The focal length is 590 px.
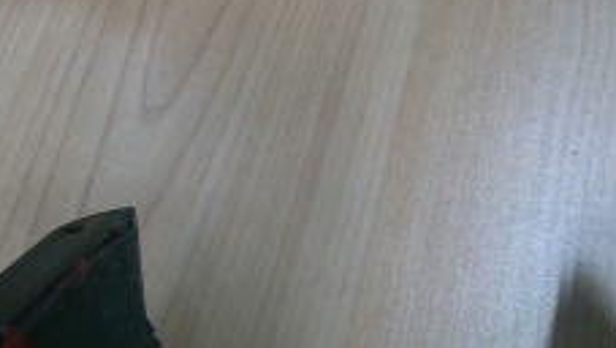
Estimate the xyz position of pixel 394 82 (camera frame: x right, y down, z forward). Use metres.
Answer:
(0.018, -0.018, 0.120)

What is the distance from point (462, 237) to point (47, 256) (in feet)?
0.226

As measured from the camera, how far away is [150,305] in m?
0.104

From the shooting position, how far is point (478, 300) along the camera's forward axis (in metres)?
0.102

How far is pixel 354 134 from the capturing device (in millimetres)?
116

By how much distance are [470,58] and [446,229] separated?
0.037 meters

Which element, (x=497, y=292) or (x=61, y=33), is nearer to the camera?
(x=497, y=292)

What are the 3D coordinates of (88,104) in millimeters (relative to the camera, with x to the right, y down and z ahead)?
(-44, -14, 120)

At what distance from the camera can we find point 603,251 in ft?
0.343

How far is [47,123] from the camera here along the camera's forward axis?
0.119m

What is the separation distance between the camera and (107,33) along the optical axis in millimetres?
127

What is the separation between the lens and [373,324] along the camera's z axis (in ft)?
0.331

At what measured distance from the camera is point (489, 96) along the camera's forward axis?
11.8 cm

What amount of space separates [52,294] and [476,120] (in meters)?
0.082

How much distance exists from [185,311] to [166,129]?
0.036 m

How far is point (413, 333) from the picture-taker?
100 mm

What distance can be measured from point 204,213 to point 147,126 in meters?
0.022

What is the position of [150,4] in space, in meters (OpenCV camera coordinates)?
(-0.033, -0.036, 0.129)

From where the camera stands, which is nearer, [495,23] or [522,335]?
[522,335]

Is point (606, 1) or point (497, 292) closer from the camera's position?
point (497, 292)

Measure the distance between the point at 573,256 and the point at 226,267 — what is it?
0.207ft
